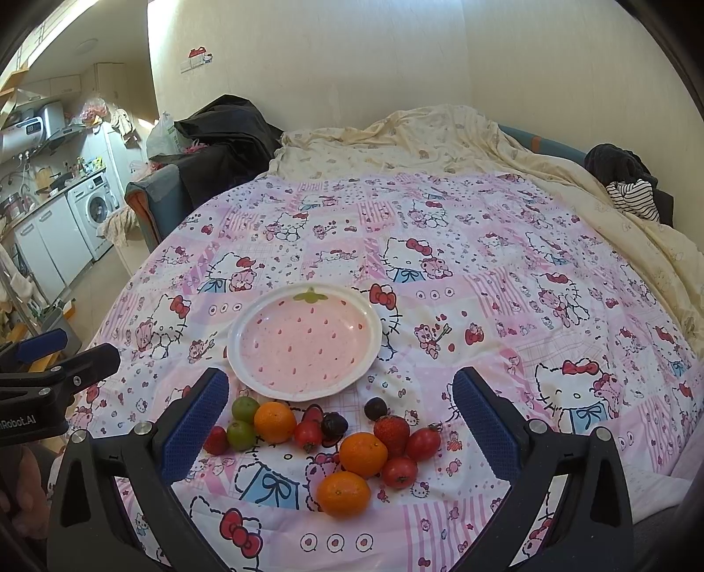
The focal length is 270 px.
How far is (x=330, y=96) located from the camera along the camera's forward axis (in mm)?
1290

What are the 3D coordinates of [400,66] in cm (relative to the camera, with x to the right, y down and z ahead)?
(35.0, -133.9, 116.1)

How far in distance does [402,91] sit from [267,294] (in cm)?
155.5

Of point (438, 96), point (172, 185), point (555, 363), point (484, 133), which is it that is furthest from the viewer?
point (438, 96)

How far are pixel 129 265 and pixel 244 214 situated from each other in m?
0.633

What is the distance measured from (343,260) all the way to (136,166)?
325.9cm

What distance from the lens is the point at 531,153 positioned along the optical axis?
79.2 cm

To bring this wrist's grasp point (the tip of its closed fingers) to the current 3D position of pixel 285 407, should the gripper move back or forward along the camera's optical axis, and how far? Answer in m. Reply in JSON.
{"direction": "forward", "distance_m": 0.121}

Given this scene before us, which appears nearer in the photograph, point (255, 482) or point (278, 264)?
point (255, 482)

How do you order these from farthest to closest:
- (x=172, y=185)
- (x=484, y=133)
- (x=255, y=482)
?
(x=484, y=133)
(x=172, y=185)
(x=255, y=482)

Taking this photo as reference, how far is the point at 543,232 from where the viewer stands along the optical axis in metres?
0.498

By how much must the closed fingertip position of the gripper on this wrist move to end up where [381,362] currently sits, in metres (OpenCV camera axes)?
(0.046, 0.045, 0.178)

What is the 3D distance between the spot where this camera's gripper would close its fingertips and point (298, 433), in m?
0.146

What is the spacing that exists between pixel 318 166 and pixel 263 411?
102.5cm

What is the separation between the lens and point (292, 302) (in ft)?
1.324

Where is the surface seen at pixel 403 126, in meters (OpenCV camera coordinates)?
(0.327, -0.877, 1.210)

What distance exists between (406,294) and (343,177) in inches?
26.39

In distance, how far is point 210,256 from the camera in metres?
0.490

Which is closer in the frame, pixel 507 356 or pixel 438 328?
pixel 507 356

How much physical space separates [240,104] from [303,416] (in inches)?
59.86

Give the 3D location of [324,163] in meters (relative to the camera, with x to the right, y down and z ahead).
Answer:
(-0.073, -0.559, 1.078)

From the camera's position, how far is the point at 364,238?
53.2 cm

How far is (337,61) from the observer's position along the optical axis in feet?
3.764

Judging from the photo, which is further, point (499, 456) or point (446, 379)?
point (446, 379)

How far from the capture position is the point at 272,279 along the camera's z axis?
0.443m

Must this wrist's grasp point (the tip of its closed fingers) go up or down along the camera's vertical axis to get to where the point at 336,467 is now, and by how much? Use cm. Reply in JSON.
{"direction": "down", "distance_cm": 12.5}

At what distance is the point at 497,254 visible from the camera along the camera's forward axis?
0.436m
